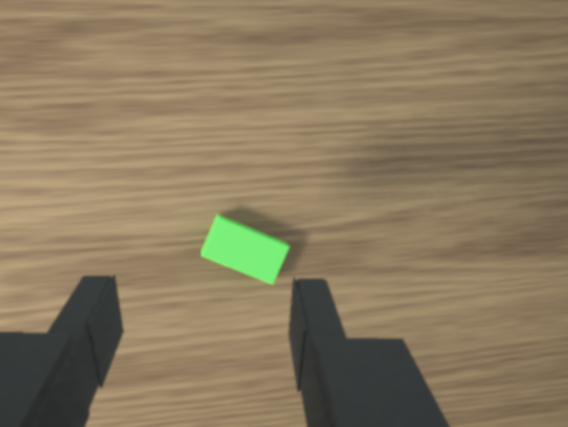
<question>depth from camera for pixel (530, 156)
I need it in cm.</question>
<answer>about 23.8 centimetres</answer>
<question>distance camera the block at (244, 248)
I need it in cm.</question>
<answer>about 19.2 centimetres</answer>
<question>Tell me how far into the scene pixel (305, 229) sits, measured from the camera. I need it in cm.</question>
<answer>about 21.0 centimetres</answer>
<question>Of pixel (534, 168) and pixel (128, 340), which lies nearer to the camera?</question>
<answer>pixel (128, 340)</answer>
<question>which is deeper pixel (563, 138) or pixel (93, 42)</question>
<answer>pixel (563, 138)</answer>
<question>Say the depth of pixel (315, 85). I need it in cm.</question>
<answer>about 20.2 centimetres</answer>
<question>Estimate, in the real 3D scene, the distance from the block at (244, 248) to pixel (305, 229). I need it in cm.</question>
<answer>about 3.8 centimetres</answer>
